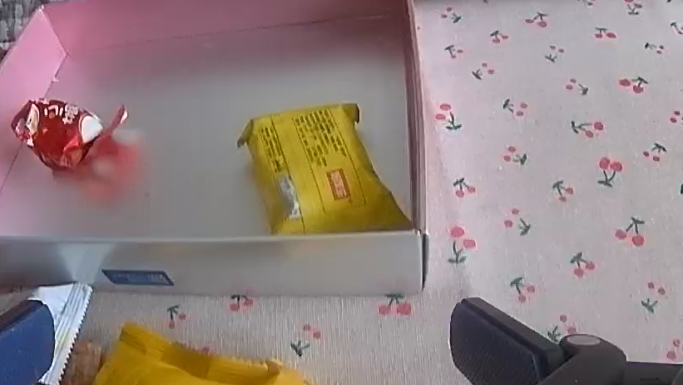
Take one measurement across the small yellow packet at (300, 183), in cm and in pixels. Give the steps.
Physical size ≈ 5.0 cm
Edge pixels: (263, 198), (368, 158)
Apparent size = √((368 − 263)² + (198 − 158)²) = 112 px
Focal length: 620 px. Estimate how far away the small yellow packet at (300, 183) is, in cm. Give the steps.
Distance from the camera = focal length × physical size / apparent size = 620 × 5.0 / 112 = 27.7 cm
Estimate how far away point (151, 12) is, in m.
0.401
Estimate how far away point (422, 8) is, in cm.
37.6
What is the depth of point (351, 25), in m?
0.377
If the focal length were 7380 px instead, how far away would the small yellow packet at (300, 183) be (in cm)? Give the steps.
Distance from the camera = focal length × physical size / apparent size = 7380 × 5.0 / 112 = 329.5 cm
